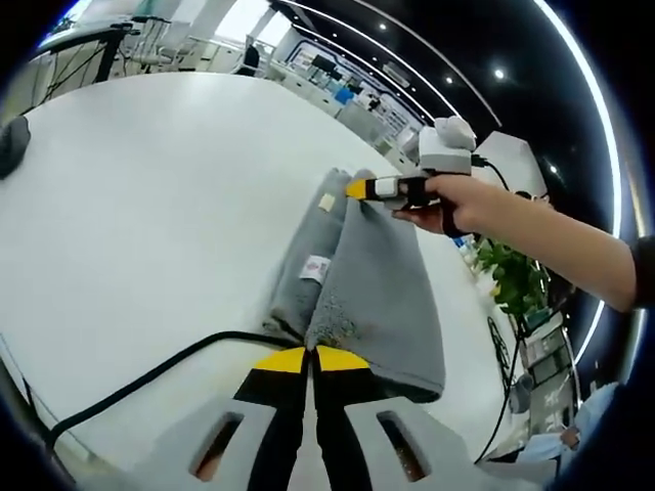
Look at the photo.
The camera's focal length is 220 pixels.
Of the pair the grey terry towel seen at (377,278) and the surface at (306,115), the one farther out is the surface at (306,115).
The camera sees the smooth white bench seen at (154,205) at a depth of 0.13 m.
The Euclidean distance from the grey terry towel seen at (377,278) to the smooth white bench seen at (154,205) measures 0.19 m.
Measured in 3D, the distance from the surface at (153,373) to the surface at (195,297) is 0.06 m.
